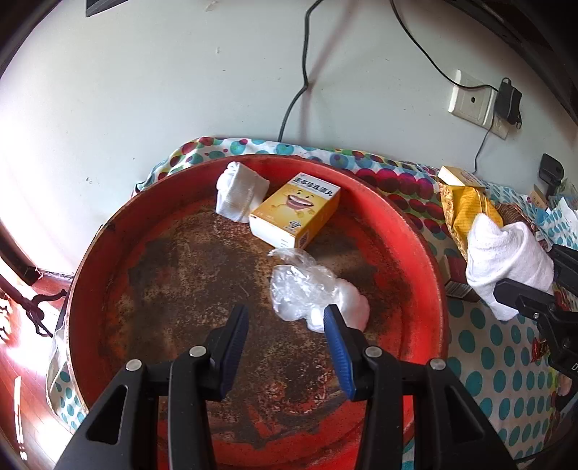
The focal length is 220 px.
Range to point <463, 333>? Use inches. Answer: 5.8
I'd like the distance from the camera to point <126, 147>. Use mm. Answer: 310
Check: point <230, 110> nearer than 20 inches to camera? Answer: yes
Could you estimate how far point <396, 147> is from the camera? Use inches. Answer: 12.3
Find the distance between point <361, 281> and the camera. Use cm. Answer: 18.8
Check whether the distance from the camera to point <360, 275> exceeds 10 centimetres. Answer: yes
